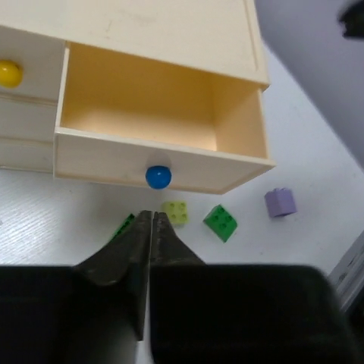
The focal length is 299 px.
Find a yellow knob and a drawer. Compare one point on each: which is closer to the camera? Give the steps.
Yellow knob: pixel (8, 73), depth ≈ 19.7 cm
Drawer: pixel (154, 114), depth ≈ 27.5 cm
Depths: 19.7 < 27.5
Closer to the camera: yellow knob
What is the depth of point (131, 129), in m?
0.26
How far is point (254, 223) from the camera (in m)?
0.48
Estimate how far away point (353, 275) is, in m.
0.51
